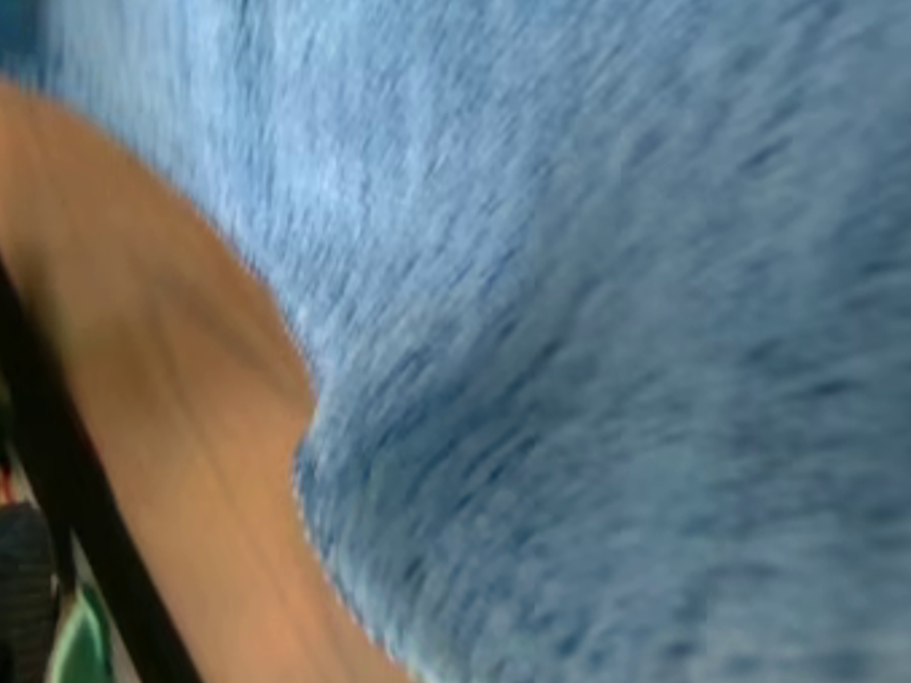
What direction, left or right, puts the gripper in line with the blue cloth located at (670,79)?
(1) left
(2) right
2
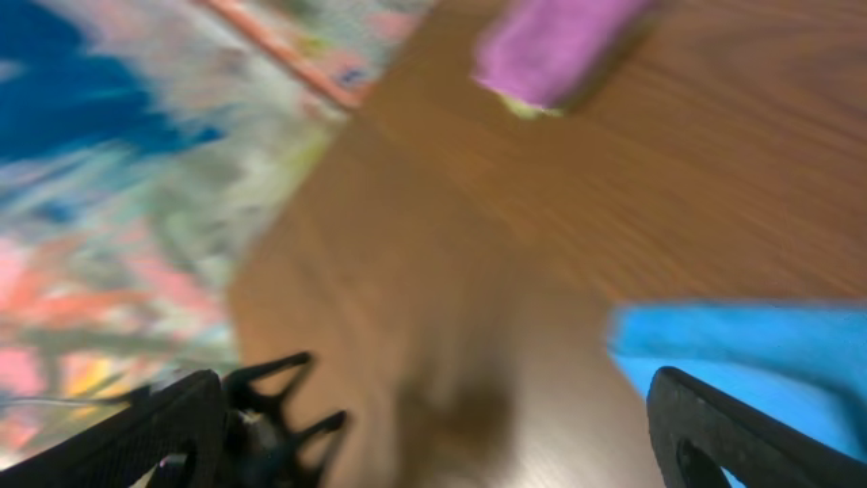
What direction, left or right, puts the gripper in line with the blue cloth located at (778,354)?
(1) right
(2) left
1
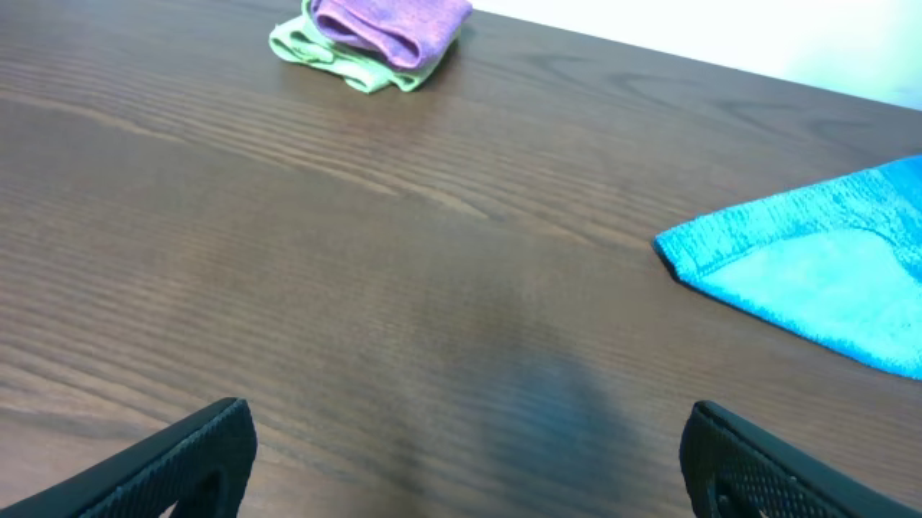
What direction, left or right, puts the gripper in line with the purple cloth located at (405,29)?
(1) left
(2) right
1
